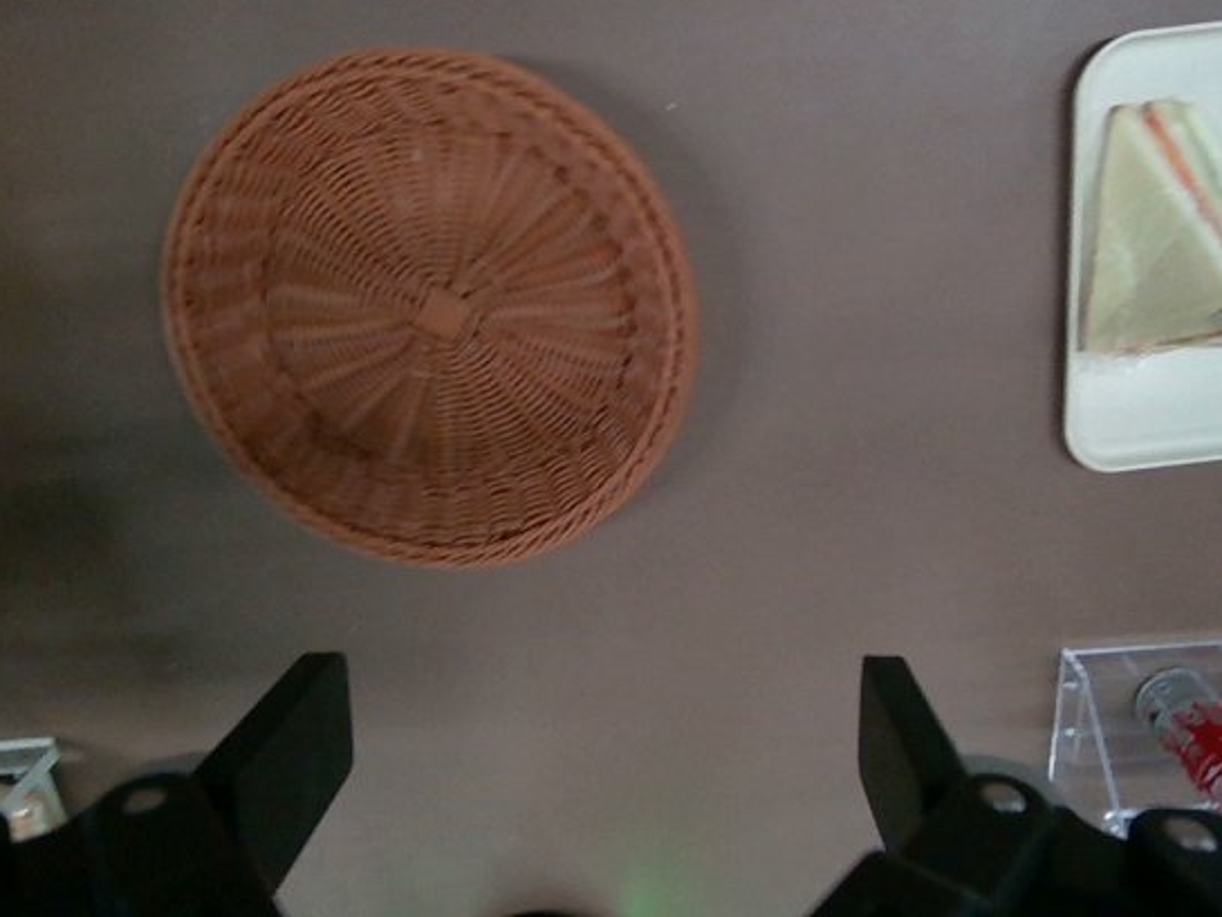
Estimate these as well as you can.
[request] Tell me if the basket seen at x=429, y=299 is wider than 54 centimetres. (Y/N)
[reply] N.
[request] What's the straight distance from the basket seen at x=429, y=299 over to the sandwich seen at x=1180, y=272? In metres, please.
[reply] Roughly 0.421 metres in a straight line.
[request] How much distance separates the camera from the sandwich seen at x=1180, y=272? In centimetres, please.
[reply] Close to 46.7 centimetres.
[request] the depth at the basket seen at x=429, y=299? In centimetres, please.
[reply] Estimated at 51.3 centimetres.
